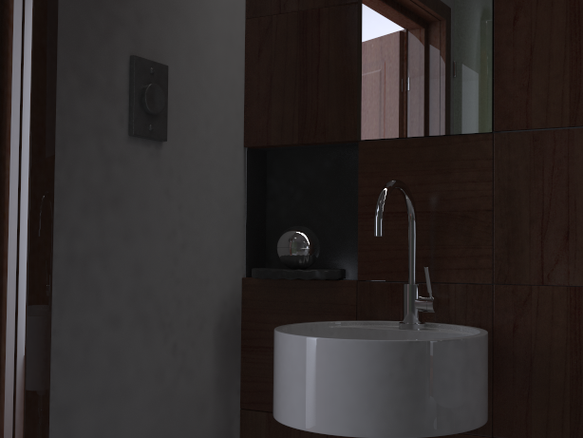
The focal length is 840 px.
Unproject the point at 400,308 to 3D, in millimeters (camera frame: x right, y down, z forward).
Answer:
(239, 196, 1842)

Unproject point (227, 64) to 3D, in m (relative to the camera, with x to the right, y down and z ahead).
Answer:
(-0.15, -0.37, 2.02)

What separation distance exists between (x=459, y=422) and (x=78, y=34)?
100 centimetres

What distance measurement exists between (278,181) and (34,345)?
0.84 m

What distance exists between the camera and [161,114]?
5.87ft

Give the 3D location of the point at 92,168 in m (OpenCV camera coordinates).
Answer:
(-0.38, -0.10, 1.63)

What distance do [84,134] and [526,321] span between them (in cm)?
95

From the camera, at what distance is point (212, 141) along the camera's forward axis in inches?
77.3

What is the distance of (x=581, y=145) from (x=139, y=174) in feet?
2.94

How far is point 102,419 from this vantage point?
165cm

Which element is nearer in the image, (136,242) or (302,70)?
(136,242)

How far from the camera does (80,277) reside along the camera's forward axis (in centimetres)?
160

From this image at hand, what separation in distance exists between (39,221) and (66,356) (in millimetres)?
256

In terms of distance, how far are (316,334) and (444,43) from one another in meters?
0.69

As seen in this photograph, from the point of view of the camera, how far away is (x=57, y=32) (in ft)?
5.10

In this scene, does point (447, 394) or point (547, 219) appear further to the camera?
point (547, 219)

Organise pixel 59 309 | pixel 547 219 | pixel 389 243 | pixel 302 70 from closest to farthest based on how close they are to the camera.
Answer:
1. pixel 59 309
2. pixel 547 219
3. pixel 389 243
4. pixel 302 70

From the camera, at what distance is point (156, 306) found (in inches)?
70.3

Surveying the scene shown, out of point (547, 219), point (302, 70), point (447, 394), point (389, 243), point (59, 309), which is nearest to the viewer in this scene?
point (447, 394)

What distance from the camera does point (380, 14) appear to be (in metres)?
1.89

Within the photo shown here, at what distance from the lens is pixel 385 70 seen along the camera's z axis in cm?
188

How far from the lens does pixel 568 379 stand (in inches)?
65.0

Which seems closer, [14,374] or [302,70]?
[14,374]
